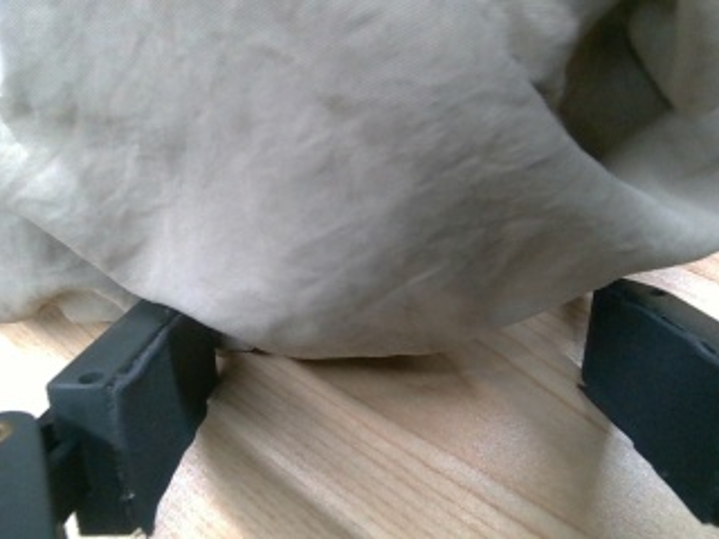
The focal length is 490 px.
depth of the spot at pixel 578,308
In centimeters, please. The range from the camera to the spot at pixel 578,308 is 11.7 centimetres.
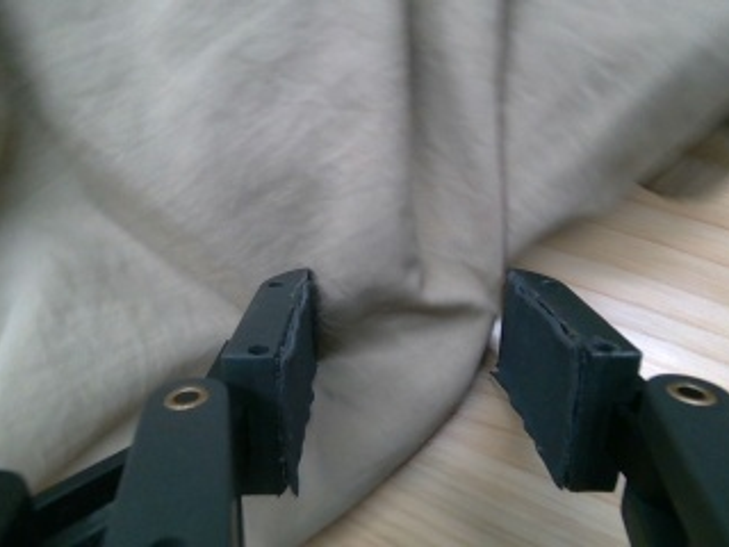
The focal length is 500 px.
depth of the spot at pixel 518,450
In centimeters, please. The range from the camera to the spot at pixel 518,450 is 10.4 centimetres.
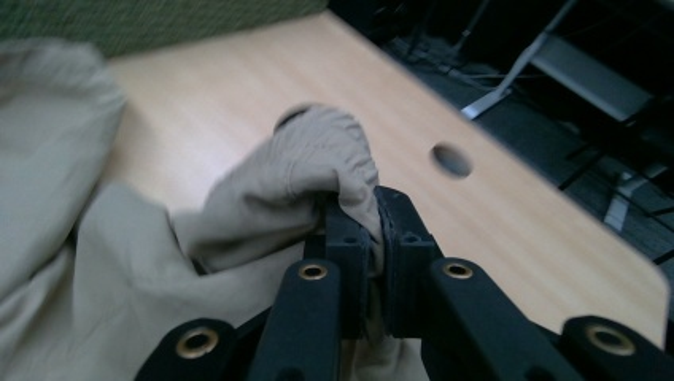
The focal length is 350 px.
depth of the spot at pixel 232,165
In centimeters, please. The range from the camera to the spot at pixel 232,165 is 29.0 centimetres.
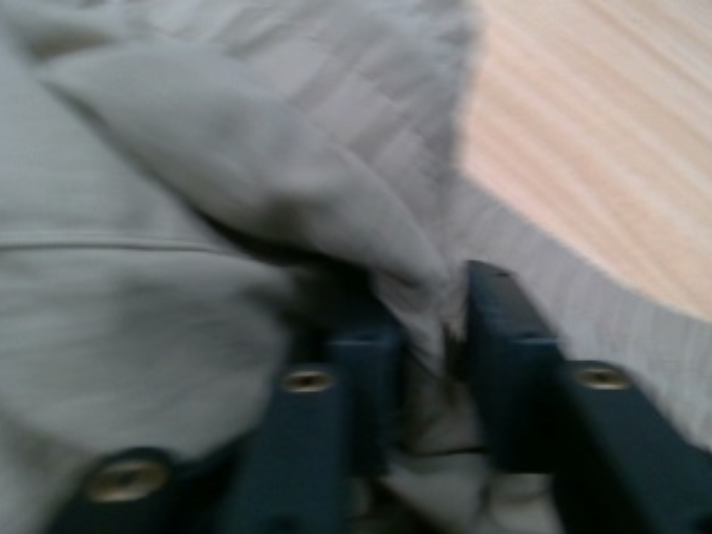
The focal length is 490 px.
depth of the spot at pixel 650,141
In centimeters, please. The range from the camera to the spot at pixel 650,141 is 18.4 centimetres.
